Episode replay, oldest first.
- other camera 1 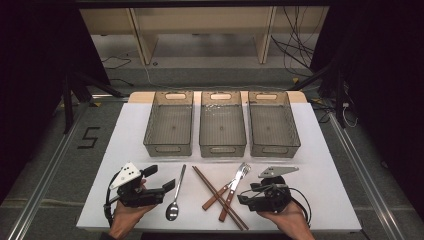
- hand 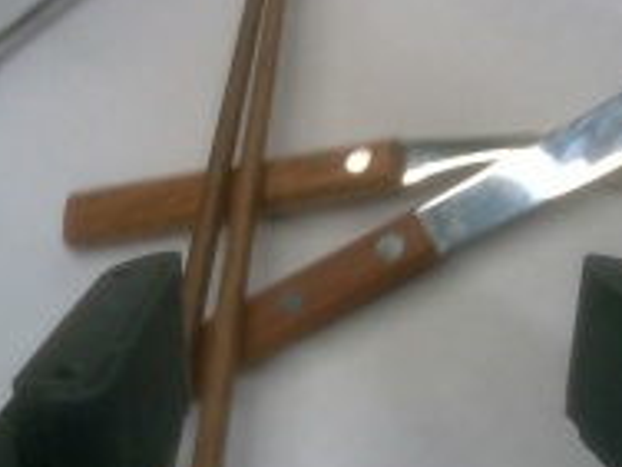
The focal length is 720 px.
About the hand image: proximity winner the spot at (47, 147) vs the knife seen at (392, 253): the knife seen at (392, 253)
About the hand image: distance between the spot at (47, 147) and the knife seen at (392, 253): 13 cm
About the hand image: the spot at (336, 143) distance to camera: 20 cm
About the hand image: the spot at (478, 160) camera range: 18 cm
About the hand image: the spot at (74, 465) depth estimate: 7 cm
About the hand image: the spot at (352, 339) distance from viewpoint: 17 cm
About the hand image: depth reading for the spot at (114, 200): 20 cm
